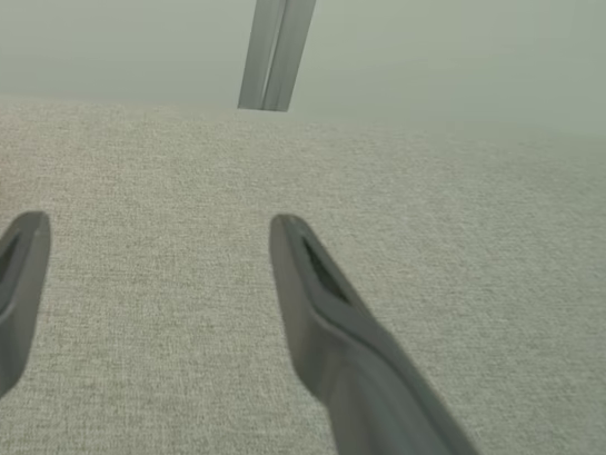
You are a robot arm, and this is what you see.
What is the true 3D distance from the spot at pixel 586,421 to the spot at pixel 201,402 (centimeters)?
Roughly 16.1 centimeters.

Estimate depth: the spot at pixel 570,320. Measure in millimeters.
Roughly 311 millimeters.

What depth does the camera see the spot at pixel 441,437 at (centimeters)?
Roughly 7.1 centimeters.

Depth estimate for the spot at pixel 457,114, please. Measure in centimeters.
Roughly 87.7 centimeters.

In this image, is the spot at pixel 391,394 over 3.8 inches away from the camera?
No.

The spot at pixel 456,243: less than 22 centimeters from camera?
No.

